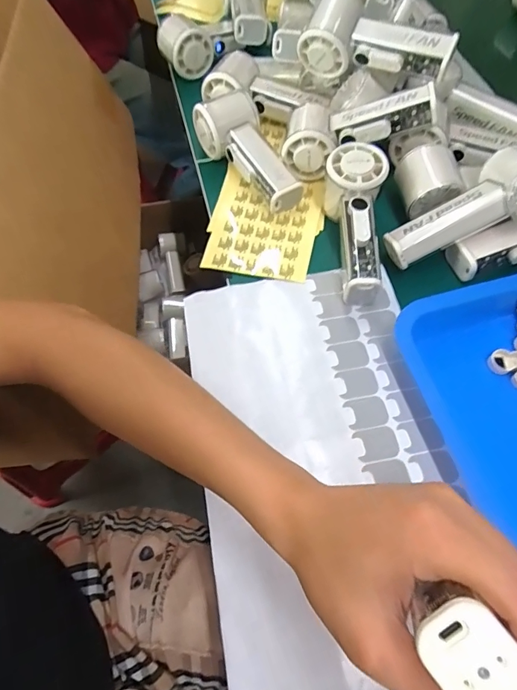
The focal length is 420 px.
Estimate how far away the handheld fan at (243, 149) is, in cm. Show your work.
Opposite edges: (213, 99), (279, 212)
Physical size ≈ 14.1 cm
Apparent size = √((279 − 213)² + (212 − 99)²) = 131 px
Distance from the camera = focal length × physical size ÷ apparent size = 420 × 14.1 ÷ 131 = 45.2 cm
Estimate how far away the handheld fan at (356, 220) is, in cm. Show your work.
Opposite edges: (359, 142), (348, 304)
Physical size ≈ 15.4 cm
Apparent size = √((359 − 348)² + (304 − 142)²) = 162 px
Distance from the camera = focal length × physical size ÷ apparent size = 420 × 15.4 ÷ 162 = 39.9 cm
